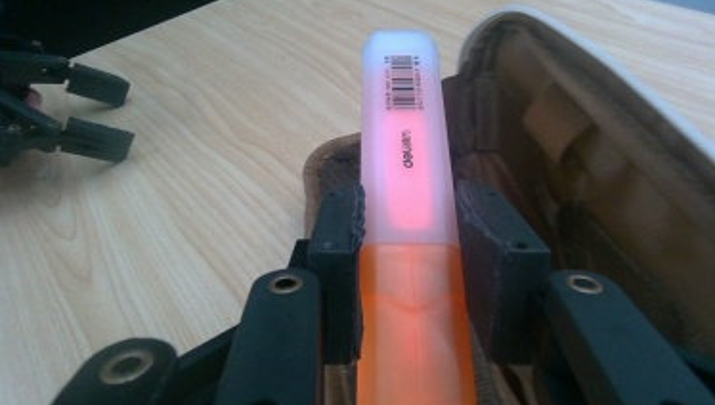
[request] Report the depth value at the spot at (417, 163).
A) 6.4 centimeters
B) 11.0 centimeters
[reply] B
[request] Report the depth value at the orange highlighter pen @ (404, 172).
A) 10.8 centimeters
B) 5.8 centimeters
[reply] A
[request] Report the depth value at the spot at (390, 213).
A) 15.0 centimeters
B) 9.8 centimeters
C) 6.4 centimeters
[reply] B
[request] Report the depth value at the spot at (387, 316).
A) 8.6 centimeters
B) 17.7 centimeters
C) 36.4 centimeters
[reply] A
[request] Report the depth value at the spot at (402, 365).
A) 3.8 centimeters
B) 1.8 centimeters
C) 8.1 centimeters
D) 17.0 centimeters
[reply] C
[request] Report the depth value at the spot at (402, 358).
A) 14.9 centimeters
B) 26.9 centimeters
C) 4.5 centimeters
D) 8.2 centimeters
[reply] D
